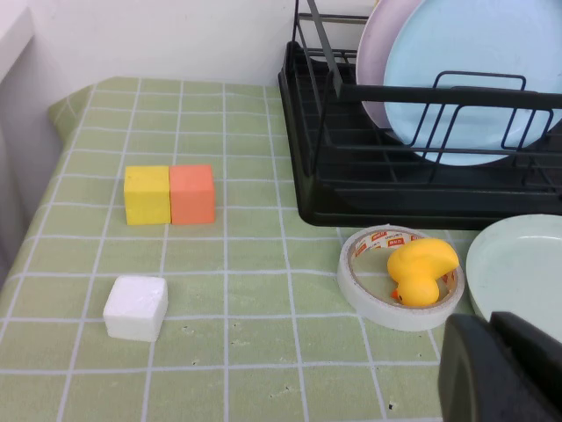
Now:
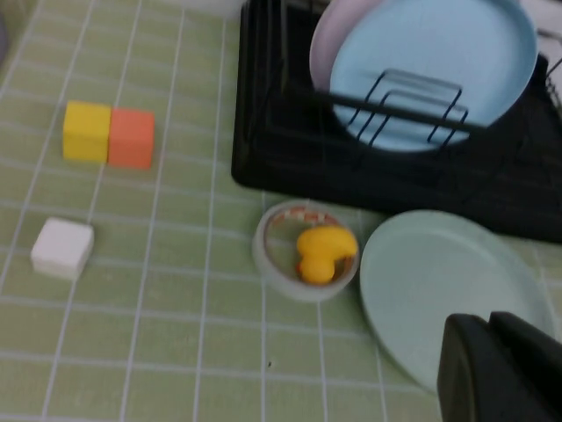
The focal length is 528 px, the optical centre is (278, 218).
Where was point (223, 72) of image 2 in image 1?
[272, 128]
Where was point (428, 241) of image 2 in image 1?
[536, 250]
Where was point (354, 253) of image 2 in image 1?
[456, 268]
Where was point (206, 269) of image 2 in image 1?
[293, 311]
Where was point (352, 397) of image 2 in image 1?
out of view
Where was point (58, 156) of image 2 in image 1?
[121, 225]
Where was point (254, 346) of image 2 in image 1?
[366, 387]
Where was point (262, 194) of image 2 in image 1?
[337, 229]
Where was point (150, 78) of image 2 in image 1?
[202, 144]
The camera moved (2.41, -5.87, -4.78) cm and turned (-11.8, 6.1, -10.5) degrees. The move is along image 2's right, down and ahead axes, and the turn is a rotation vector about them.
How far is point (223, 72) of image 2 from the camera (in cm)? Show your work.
Same point in image 1: (272, 128)
Lens distortion: small
Without the rotation = (272, 128) rotated by (11.8, -6.1, 10.5) degrees = (242, 5)
Parallax in y = 5 - 72 = -67 px
Pixels from centre = 5 - 218 = -213 px
Depth = (focal length * move down - pixels from centre * move ahead) / parallax = (528 * (-5.87) - (-213) * (-4.78)) / (-67) = (-3099.36 - 1018.14) / (-67) = -4117.5 / (-67) = 61.5 cm
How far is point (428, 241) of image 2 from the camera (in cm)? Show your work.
Same point in image 1: (536, 250)
Lens distortion: small
Without the rotation = (536, 250) rotated by (11.8, -6.1, 10.5) degrees = (470, 182)
Parallax in y = 182 - 241 = -59 px
Pixels from centre = 182 - 218 = -36 px
Depth = (focal length * move down - pixels from centre * move ahead) / parallax = (528 * (-5.87) - (-36) * (-4.78)) / (-59) = (-3099.36 - 172.08) / (-59) = -3271.44 / (-59) = 55.4 cm
